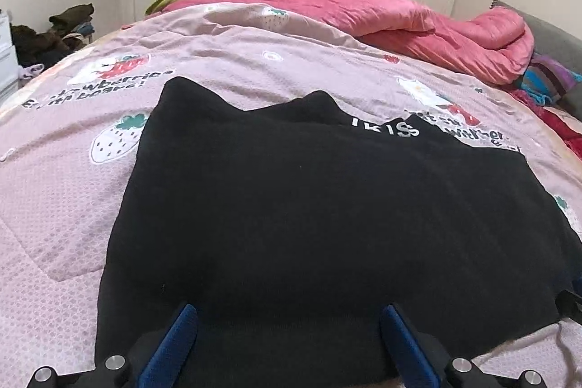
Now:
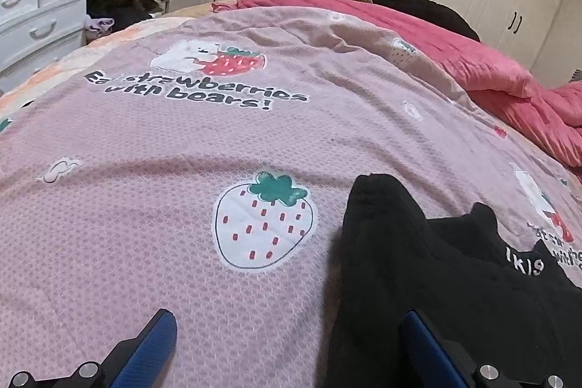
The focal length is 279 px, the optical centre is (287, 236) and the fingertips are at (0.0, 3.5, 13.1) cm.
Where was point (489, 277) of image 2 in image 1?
[316, 131]
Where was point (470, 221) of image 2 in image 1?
[296, 103]
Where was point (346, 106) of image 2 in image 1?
[204, 67]
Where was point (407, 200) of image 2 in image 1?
[202, 91]
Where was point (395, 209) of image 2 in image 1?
[185, 97]
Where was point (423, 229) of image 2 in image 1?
[222, 108]
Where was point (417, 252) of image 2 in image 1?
[214, 120]
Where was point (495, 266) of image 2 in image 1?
[326, 125]
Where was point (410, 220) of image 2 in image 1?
[205, 103]
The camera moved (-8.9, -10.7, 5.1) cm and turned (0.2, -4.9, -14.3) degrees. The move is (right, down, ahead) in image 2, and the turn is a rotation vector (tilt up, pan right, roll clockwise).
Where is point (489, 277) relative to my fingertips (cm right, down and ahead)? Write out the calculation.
In image 1: (316, 131)
Lens distortion: too large to triangulate
Depth: about 16.2 cm
Right of the camera: about 14.6 cm
Down from the camera: about 3.0 cm
From the fingertips = (right, down, depth) - fingertips = (14.6, 3.0, 16.2) - (0.0, 3.5, 13.1) = (14.6, -0.5, 3.1) cm
Would the fingertips close on that exact spot? no
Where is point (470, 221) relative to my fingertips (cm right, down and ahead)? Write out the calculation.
In image 1: (296, 103)
Lens distortion: too large to triangulate
Depth: about 19.5 cm
Right of the camera: about 15.2 cm
Down from the camera: about -1.2 cm
From the fingertips = (right, down, depth) - fingertips = (15.2, -1.2, 19.5) - (0.0, 3.5, 13.1) = (15.2, -4.7, 6.4) cm
Would the fingertips close on that exact spot? no
